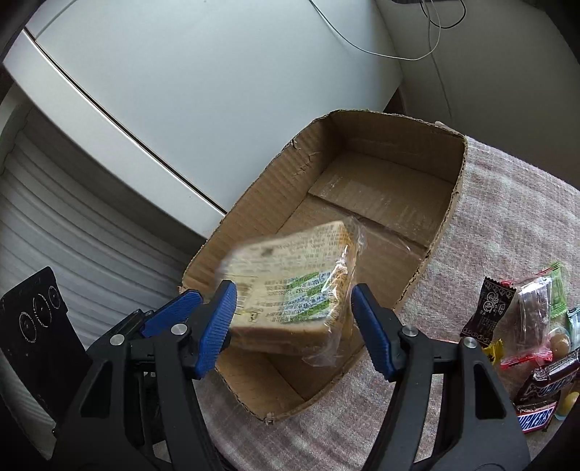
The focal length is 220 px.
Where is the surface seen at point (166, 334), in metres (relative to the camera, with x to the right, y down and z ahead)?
(-0.046, 0.040, 0.067)

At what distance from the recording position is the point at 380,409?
118 millimetres

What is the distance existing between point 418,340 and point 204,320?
8.2cm

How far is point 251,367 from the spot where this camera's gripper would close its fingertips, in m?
0.093

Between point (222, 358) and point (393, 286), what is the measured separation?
0.150 m

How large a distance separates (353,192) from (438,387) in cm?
20.3

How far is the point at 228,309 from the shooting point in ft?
0.320

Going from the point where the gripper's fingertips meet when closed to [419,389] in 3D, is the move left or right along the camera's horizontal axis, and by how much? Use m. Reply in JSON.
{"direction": "right", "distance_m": 0.036}

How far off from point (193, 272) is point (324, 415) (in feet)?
0.610

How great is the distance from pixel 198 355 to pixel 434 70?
2.308 feet

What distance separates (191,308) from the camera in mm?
144

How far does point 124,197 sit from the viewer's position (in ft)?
0.863

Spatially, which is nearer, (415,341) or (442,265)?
(415,341)

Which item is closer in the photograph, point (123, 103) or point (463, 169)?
point (463, 169)

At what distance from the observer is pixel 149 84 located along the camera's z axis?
0.156m

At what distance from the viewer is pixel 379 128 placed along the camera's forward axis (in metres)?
0.202

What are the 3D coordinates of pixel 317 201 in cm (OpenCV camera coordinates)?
(2.9, -3.0, 24.9)

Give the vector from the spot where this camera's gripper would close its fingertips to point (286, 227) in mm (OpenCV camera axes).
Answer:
(-7, -38, 125)

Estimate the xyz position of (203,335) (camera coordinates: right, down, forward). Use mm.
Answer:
(-32, 39, 71)

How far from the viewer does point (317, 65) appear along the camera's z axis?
29.0 centimetres

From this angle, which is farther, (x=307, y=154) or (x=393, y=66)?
(x=393, y=66)

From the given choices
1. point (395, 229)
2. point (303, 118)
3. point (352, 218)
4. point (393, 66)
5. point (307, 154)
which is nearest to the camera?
point (395, 229)

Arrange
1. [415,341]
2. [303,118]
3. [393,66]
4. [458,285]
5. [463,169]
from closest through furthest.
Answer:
[415,341] → [463,169] → [458,285] → [303,118] → [393,66]

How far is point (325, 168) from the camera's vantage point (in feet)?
0.866

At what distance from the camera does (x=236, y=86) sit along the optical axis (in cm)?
22.4

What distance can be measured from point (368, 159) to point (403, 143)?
5.4cm

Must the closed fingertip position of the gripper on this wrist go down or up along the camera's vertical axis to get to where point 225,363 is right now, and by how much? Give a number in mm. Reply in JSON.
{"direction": "down", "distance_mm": 69}
